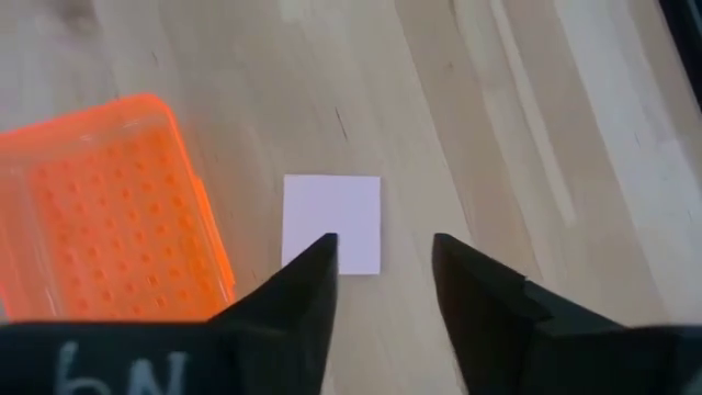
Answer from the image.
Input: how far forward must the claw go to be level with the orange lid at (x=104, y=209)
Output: Around 14.6 centimeters to go.
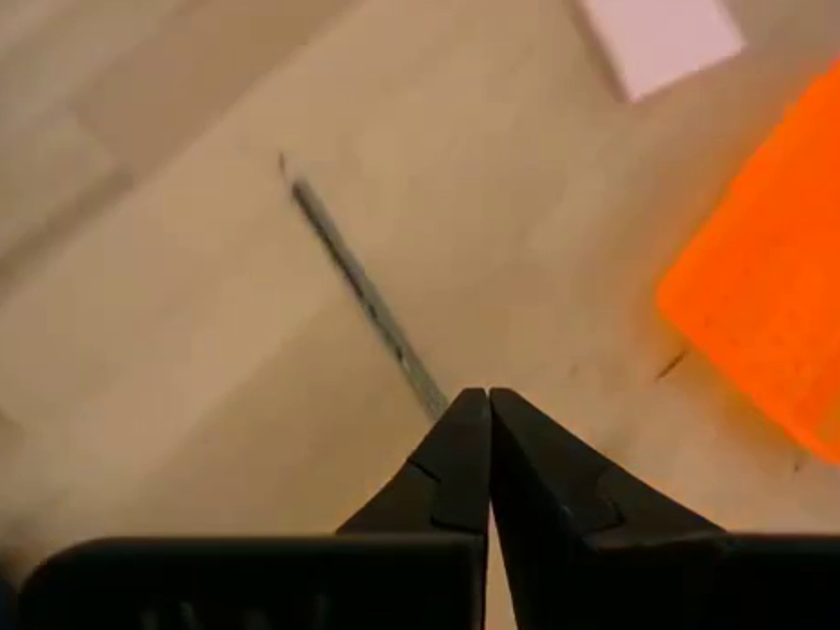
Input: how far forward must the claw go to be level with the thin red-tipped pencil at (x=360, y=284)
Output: Around 16.5 centimeters to go.
